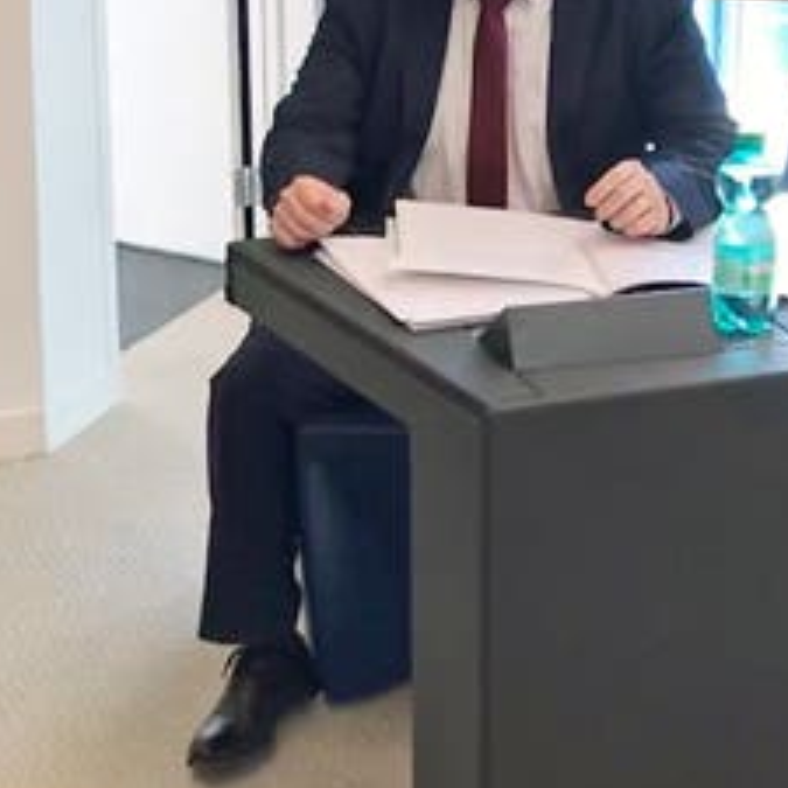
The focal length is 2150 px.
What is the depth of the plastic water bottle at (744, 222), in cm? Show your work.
Edge pixels: (744, 132), (744, 337)
Actual size ≈ 19.4 cm
Apparent size = 337 - 132 = 205 px
Distance = focal length · actual size / apparent size = 2150 · 19.4 / 205 = 203.5 cm
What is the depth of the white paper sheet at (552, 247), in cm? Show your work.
Edge pixels: (391, 233), (710, 270)
Actual size ≈ 32.6 cm
Apparent size = √((710 - 391)² + (270 - 233)²) = 321 px
Distance = focal length · actual size / apparent size = 2150 · 32.6 / 321 = 218.3 cm
